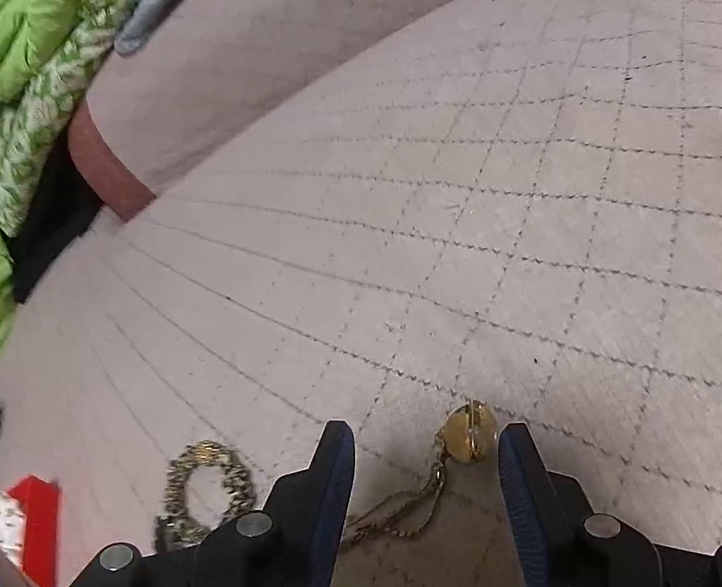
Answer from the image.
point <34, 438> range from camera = 0.388 m
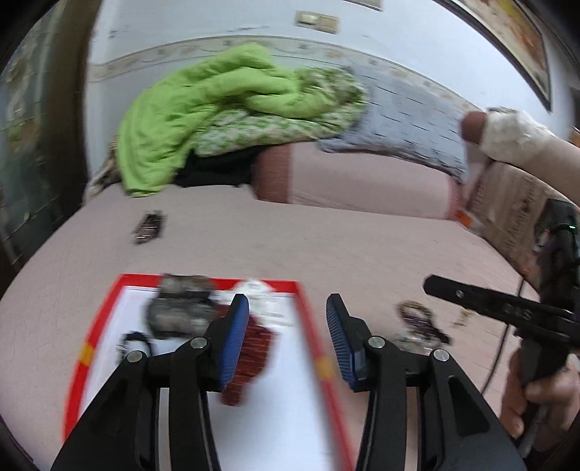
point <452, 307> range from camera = 0.328 m
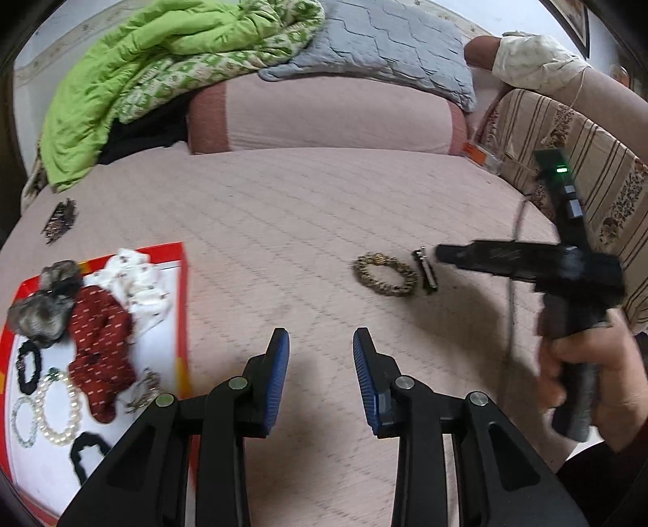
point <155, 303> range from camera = 0.167 m
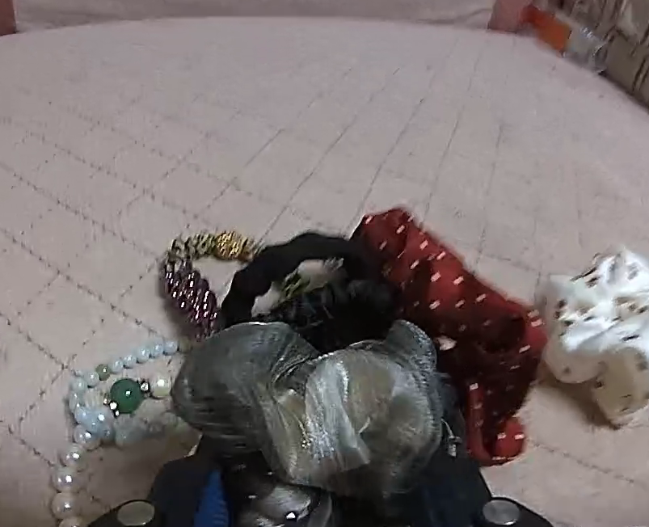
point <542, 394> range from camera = 0.195 m
